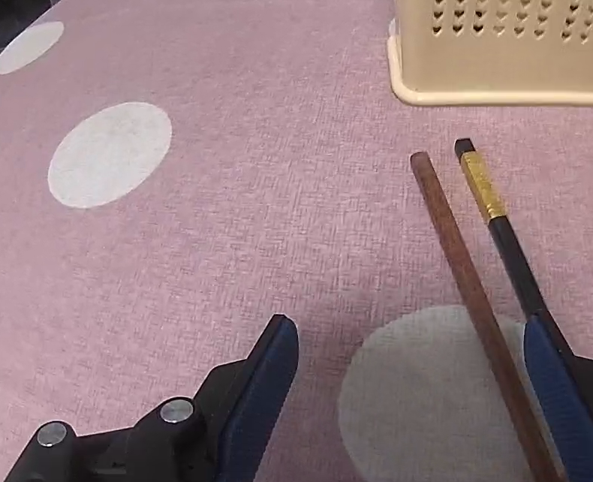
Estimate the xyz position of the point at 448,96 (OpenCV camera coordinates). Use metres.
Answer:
(0.066, -0.065, 0.190)

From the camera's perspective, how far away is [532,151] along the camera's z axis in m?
0.170

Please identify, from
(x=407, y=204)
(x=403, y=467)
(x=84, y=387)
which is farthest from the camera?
(x=407, y=204)

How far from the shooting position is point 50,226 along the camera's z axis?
18.8cm

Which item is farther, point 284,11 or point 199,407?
point 284,11

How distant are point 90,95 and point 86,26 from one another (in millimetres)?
107

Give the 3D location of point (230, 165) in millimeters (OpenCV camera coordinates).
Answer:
(-28, -31, 190)

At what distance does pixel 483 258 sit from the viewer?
147 millimetres

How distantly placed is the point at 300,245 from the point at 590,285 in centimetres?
10.2

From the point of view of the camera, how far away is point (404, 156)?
7.04 inches

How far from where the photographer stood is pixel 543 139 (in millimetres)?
174

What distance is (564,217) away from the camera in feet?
0.492

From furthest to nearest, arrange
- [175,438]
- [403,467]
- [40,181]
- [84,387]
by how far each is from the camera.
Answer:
[40,181] > [84,387] > [403,467] > [175,438]

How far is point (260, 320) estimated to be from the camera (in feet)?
0.487

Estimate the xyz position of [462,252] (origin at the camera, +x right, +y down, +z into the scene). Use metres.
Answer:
(0.056, 0.004, 0.149)

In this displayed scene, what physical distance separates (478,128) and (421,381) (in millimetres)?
114

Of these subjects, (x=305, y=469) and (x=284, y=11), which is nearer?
(x=305, y=469)

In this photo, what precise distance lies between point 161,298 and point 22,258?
0.261 ft

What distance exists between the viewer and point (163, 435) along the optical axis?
0.251ft

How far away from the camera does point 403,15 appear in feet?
0.548

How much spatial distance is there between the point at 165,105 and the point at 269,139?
67 mm

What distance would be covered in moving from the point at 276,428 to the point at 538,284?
0.315ft

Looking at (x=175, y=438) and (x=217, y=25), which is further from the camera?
(x=217, y=25)
